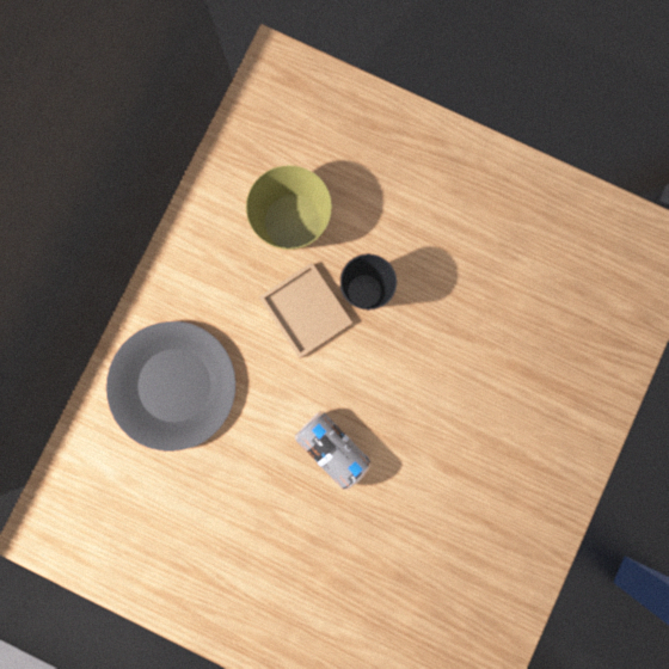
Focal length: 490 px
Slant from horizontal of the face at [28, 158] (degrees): 90
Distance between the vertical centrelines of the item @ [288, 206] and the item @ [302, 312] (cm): 16.0
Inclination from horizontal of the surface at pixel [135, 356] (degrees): 23
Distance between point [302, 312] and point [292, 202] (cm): 19.8
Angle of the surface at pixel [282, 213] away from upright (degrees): 90
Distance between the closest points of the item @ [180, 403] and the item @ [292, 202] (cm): 18.3
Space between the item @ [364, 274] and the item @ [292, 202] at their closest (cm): 6.5
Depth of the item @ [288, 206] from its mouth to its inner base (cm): 8.2
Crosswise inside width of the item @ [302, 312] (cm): 9.7
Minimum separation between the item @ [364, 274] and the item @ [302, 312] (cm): 1.6
